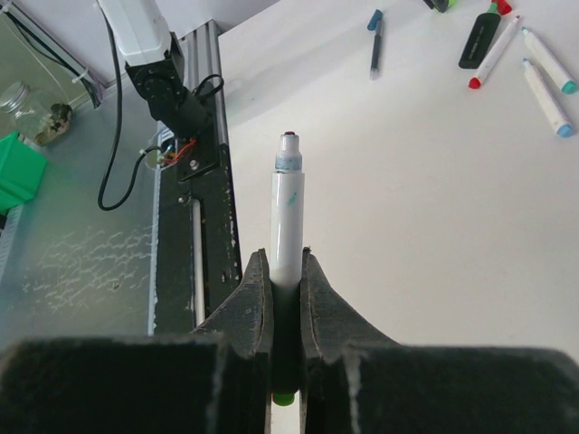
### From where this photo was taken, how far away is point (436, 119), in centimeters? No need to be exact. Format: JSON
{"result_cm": 43}

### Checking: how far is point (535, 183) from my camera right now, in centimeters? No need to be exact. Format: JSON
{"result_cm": 35}

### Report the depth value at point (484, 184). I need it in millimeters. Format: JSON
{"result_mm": 372}

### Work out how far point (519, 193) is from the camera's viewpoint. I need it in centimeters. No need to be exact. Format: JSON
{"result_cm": 35}

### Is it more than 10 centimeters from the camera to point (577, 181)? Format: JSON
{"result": true}

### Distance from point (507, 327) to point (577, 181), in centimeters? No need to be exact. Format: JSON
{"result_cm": 15}

